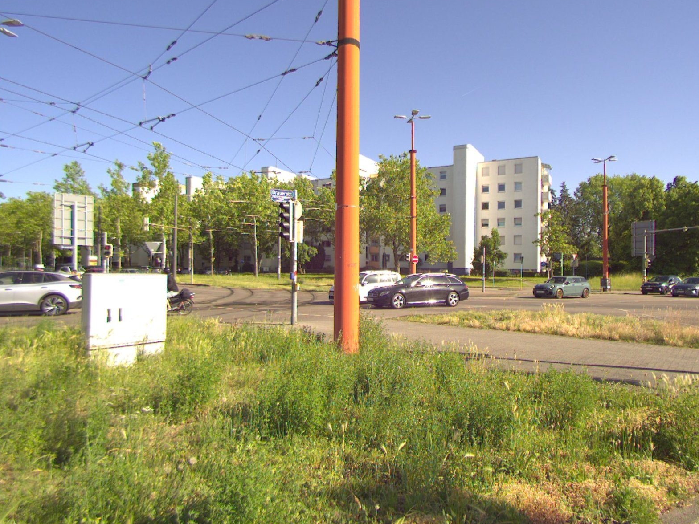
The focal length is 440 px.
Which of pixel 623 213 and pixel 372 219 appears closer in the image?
pixel 372 219

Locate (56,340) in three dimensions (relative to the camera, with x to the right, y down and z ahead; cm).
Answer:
(-424, 110, 658)

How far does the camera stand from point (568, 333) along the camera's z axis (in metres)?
10.4

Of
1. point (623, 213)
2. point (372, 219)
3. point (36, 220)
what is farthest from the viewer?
point (623, 213)

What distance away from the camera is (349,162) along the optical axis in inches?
301

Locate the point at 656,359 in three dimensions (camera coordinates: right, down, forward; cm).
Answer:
(519, 159, 715)

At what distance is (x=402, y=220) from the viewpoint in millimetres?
50027

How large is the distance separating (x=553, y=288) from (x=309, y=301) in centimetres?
1636

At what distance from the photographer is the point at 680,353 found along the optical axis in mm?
7767

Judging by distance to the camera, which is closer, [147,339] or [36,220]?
[147,339]

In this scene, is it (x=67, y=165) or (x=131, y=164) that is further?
(x=67, y=165)

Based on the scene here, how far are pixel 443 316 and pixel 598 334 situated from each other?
170 inches

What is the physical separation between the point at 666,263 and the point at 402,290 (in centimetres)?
5343

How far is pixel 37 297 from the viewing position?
639 inches

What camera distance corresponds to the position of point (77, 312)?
678cm

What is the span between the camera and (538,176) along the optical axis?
7089 centimetres

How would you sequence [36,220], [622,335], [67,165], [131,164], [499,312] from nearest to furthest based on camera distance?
[622,335] → [499,312] → [131,164] → [67,165] → [36,220]

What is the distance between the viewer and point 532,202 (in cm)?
6830

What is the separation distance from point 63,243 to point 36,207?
1630 inches

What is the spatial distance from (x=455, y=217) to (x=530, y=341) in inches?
2489

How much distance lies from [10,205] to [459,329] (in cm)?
7223

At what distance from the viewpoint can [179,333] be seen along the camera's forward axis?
9.30 meters

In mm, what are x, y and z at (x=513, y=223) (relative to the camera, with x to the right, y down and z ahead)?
(26496, -6034, 69701)
